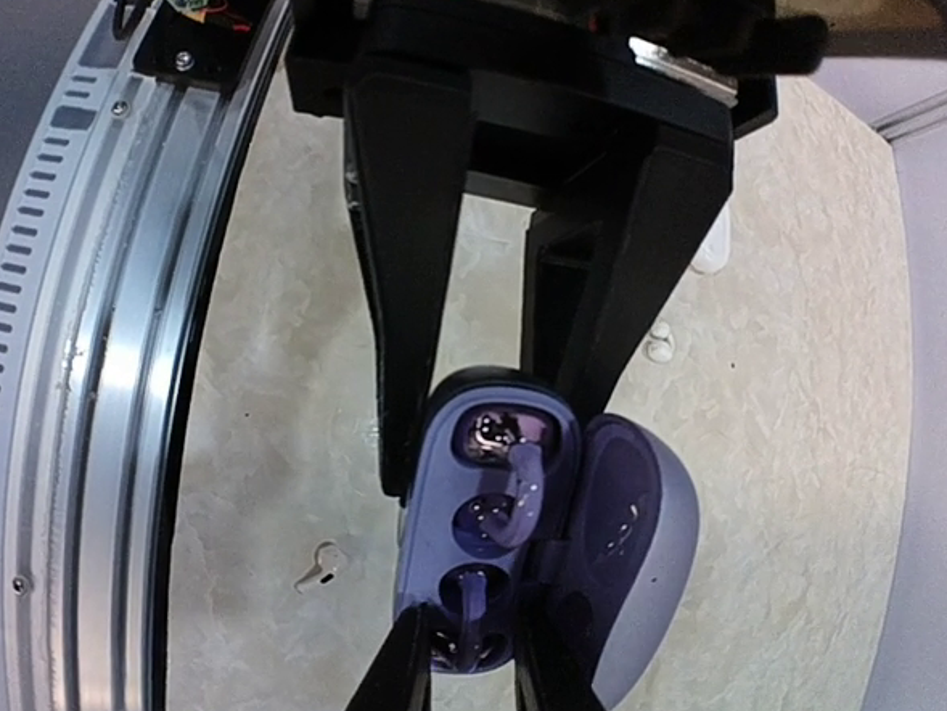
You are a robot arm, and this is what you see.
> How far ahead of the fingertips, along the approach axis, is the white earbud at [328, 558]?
Approximately 14.0 centimetres.
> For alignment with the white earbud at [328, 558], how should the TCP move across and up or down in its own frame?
The gripper should go 7.4 centimetres to the left and 13.1 centimetres down.
